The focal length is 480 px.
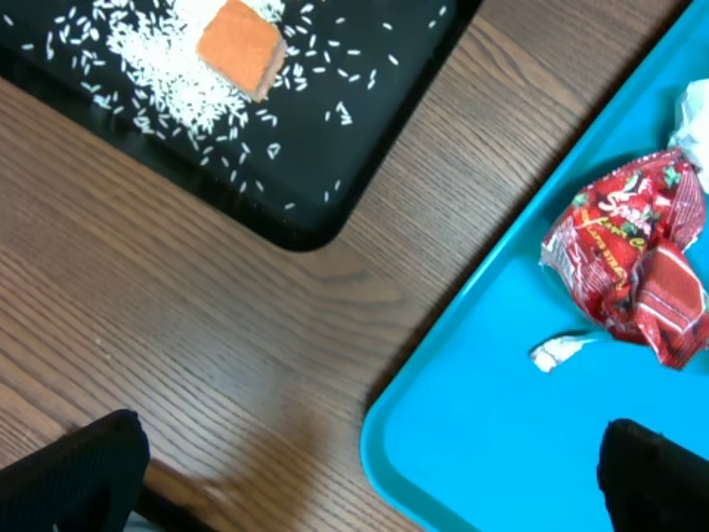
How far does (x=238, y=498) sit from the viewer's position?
32.1 centimetres

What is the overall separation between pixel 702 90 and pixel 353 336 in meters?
0.240

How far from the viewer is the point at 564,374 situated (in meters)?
0.299

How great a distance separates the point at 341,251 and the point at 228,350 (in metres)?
0.096

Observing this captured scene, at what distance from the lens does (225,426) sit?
0.315 metres

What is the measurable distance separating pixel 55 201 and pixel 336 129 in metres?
0.177

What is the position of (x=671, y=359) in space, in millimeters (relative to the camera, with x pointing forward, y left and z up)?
(252, -172, -51)

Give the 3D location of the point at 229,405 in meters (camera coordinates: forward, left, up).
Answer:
(0.313, 0.080, -0.090)

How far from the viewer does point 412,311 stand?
30.0cm

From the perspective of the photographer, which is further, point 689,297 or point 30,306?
point 30,306

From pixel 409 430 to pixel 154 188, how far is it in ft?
0.721

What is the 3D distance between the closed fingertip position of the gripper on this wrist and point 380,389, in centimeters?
21.8

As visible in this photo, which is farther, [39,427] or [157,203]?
[39,427]

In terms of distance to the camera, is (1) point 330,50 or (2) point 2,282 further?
(2) point 2,282

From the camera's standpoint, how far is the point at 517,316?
0.295 meters

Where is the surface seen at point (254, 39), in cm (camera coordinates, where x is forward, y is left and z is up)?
(25.8, 5.3, 12.1)

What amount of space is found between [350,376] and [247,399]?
6.9 cm

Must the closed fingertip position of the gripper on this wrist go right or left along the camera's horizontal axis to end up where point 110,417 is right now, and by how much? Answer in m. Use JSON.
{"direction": "left", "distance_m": 0.048}

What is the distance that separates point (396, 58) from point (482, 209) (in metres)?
0.102

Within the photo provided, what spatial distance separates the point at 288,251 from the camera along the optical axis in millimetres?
299

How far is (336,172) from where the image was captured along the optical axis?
28.8cm

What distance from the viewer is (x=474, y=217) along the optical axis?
0.291m

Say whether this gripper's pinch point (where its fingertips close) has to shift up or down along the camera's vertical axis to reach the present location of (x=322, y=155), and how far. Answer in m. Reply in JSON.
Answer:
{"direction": "up", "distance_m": 0.099}

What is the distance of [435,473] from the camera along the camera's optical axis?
31.1 centimetres

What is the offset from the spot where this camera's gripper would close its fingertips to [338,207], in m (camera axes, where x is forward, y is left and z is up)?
(0.196, 0.012, 0.069)
